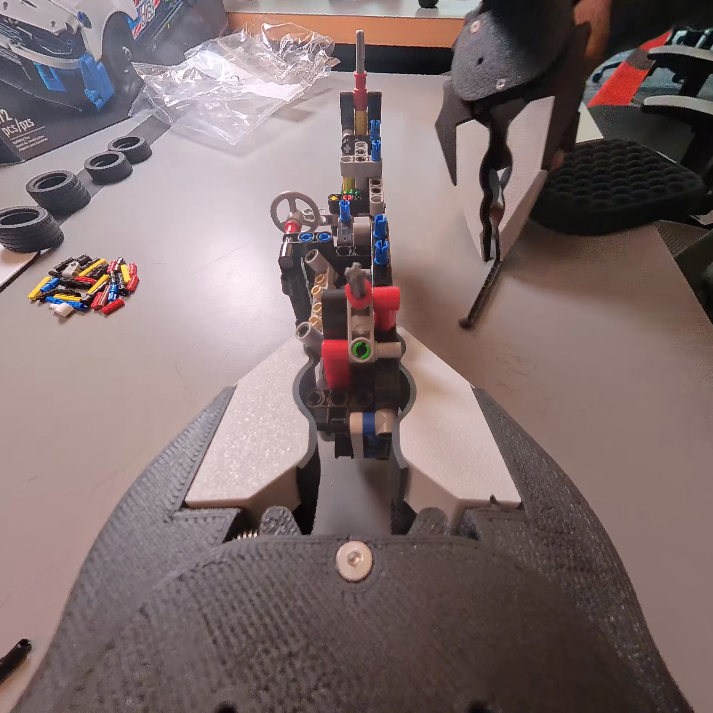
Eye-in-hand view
In this image, which is closer: the spot at (287, 290) or the spot at (563, 299)?

spot at (287, 290)

Of the spot at (10, 655) and the spot at (621, 443), which sits deeper in the scene?

spot at (621, 443)

If I'm looking through this camera, how far away is the spot at (287, 246), in centimetres? Digits only.

12.7

What is the depth value of the spot at (699, 509), in centimetres? Digits only.

15.3

How far back from the lens is the spot at (225, 383), in centimetres? Digits only.

19.7

Give the 3D distance separating the spot at (10, 655) and the spot at (287, 290). (Unit: centimetres) Digits only.

18.9

